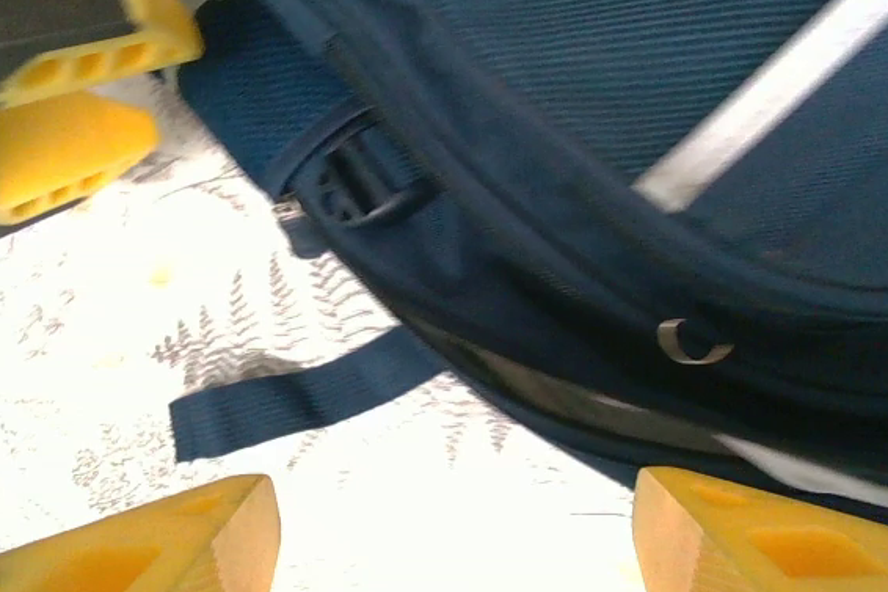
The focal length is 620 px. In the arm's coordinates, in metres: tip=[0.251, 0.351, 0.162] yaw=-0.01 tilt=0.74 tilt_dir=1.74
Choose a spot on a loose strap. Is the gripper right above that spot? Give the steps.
Loose strap: at (295, 398)
Spot straight below the gripper: (512, 467)
Offset right in the picture ≈ -0.082 m
Offset up in the picture ≈ 0.026 m
Picture right, in the arm's axes = (cos(yaw), sin(yaw)) = (cos(-0.01), sin(-0.01)) = (1.000, -0.010)
Picture up, in the arm's axes = (-sin(yaw), cos(yaw)) = (0.010, 1.000)
Move = offset right × picture right + offset up × picture up = -0.082 × (1.000, -0.010) + 0.026 × (0.010, 1.000) = (-0.082, 0.027) m
Target = tip + move = (0.251, 0.351) + (-0.082, 0.027) = (0.169, 0.378) m
Length of the move = √((-0.082)² + 0.027²) = 0.086 m
Lined up (within 0.02 m)? 0.086 ≥ 0.02, so no
